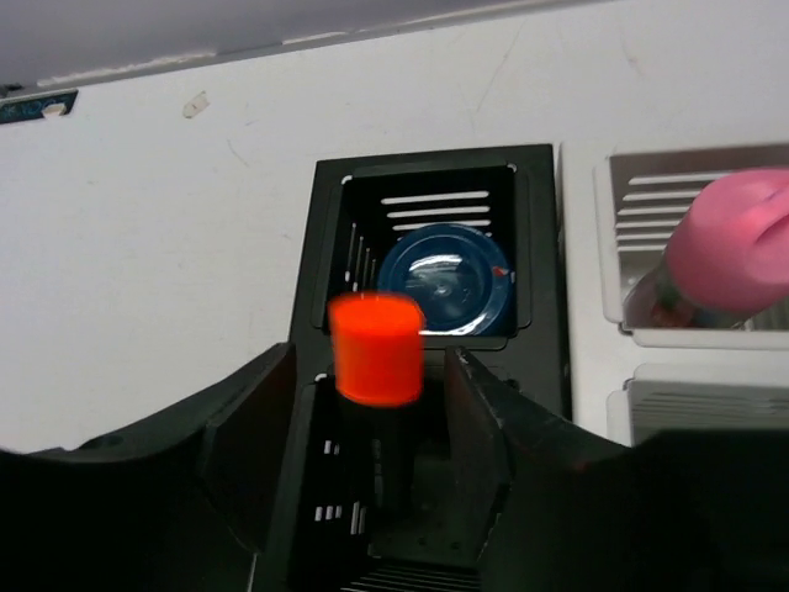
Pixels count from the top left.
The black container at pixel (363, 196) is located 103 millimetres from the end effector's fingertips.
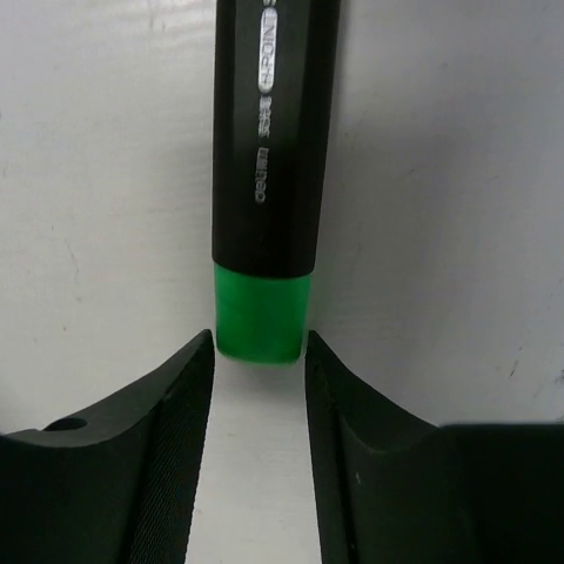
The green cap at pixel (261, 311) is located 28 millimetres from the end effector's fingertips.
